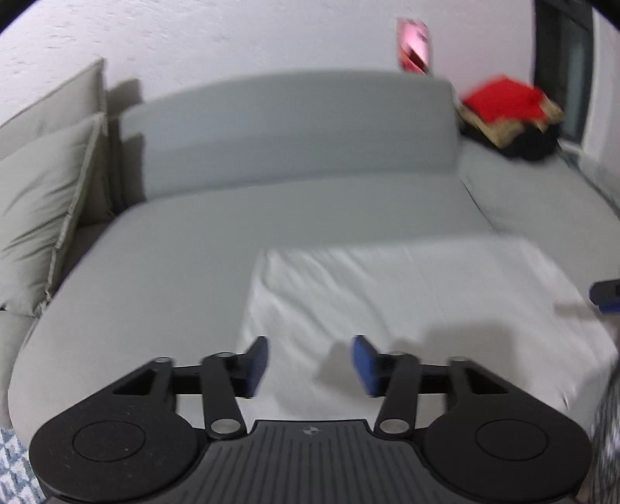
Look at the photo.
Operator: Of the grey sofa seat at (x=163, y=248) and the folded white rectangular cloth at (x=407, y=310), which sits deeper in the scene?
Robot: The grey sofa seat.
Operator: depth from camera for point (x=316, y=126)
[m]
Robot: Approx. 0.566 m.
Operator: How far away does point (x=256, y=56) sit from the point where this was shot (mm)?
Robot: Approx. 573 mm.
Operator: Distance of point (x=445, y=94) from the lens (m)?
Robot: Approx. 0.530 m.
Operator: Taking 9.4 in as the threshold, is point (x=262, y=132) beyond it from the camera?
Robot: Yes.
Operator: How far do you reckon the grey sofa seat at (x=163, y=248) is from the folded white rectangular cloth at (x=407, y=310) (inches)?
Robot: Approx. 14.9 in.
